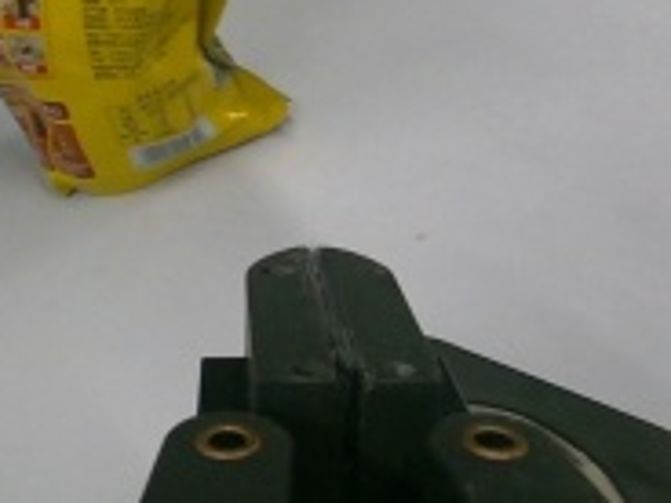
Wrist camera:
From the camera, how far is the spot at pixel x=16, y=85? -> About 26.7 cm.
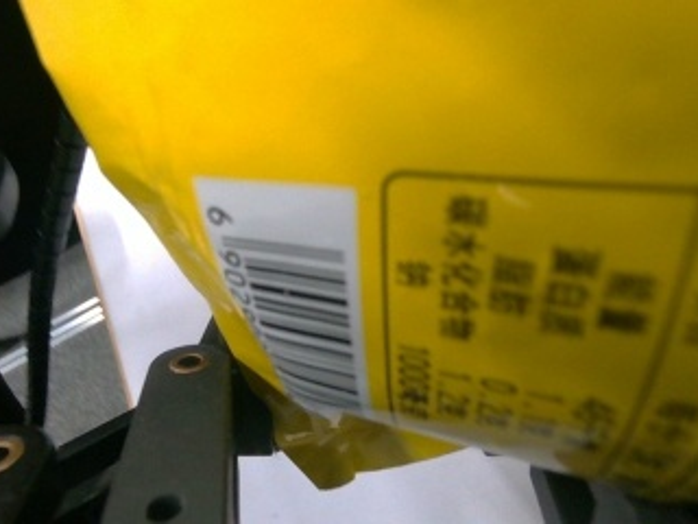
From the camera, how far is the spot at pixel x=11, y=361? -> About 107.3 cm.
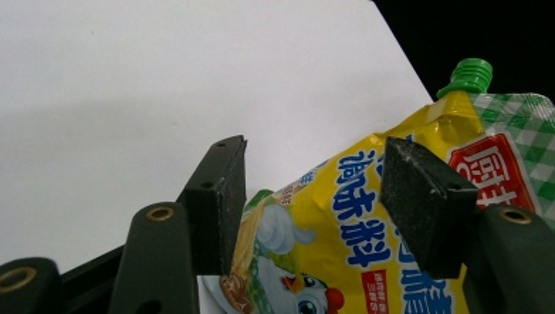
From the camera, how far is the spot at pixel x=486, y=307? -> About 6.1 cm.
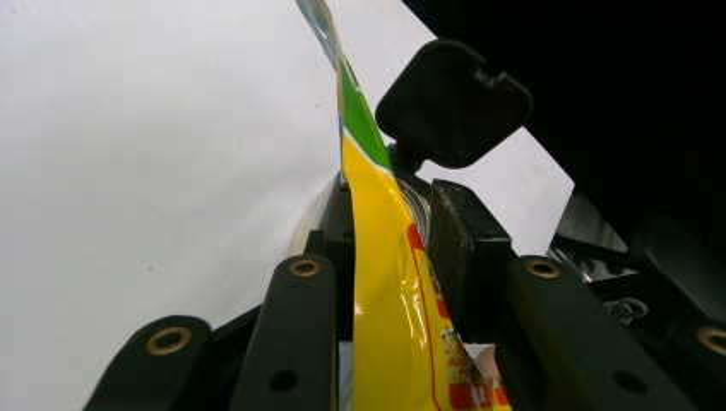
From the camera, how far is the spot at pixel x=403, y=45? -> About 41.4 cm.
